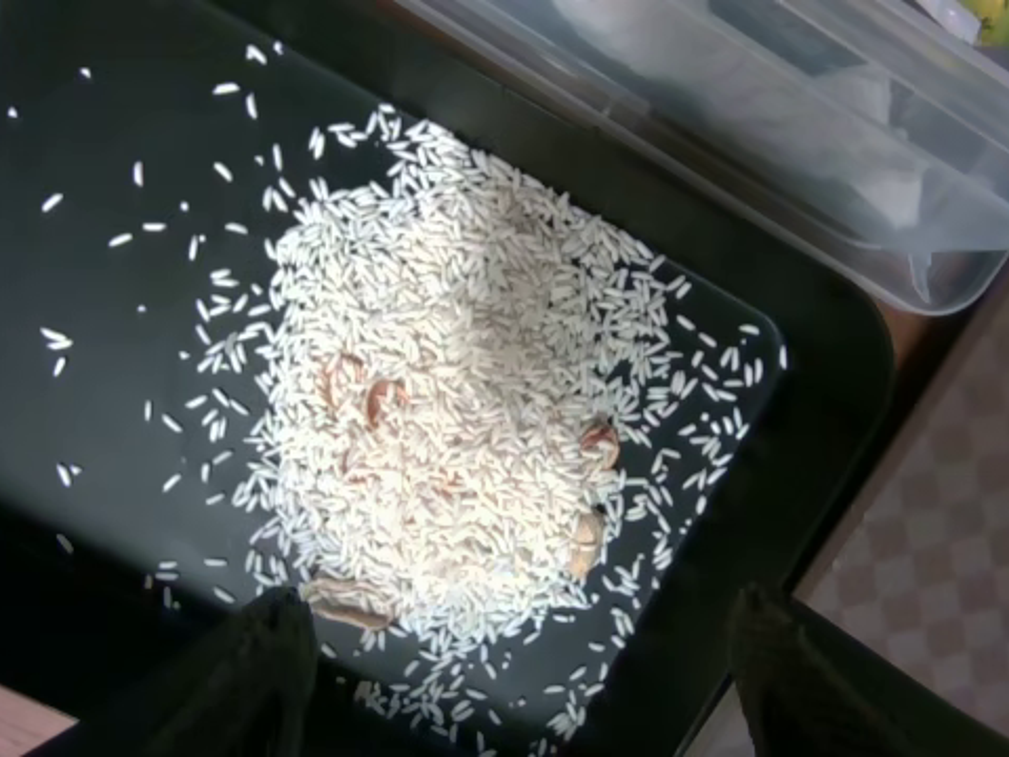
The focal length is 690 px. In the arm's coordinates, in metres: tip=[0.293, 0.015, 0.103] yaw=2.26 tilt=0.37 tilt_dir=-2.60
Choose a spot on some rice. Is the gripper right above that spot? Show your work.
Rice: pixel (450, 400)
Spot straight below the gripper: (491, 461)
Gap right in the image ≈ -0.012 m
Gap up in the image ≈ 0.018 m
Image right, in the arm's axes = (cos(yaw), sin(yaw)) = (cos(2.26), sin(2.26)) = (-0.636, 0.772)
Image up, in the arm's axes = (-sin(yaw), cos(yaw)) = (-0.772, -0.636)
Move = gap right × image right + gap up × image up = -0.012 × (-0.636, 0.772) + 0.018 × (-0.772, -0.636) = (-0.006, -0.021) m
Goal = tip + move = (0.293, 0.015) + (-0.006, -0.021) = (0.287, -0.006) m
Distance to move = √((-0.006)² + (-0.021)²) = 0.022 m
Lined up (within 0.02 m)? 0.022 ≥ 0.02, so no
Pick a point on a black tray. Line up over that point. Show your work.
Black tray: pixel (49, 484)
Spot straight below the gripper: (491, 461)
Gap right in the image ≈ -0.131 m
Gap up in the image ≈ -0.009 m
Image right, in the arm's axes = (cos(yaw), sin(yaw)) = (cos(2.26), sin(2.26)) = (-0.636, 0.772)
Image up, in the arm's axes = (-sin(yaw), cos(yaw)) = (-0.772, -0.636)
Move = gap right × image right + gap up × image up = -0.131 × (-0.636, 0.772) + (-0.009) × (-0.772, -0.636) = (0.090, -0.095) m
Goal = tip + move = (0.293, 0.015) + (0.090, -0.095) = (0.383, -0.080) m
Distance to move = √(0.090² + (-0.095)²) = 0.131 m
Lined up already (within 0.02 m)? 0.131 ≥ 0.02, so no
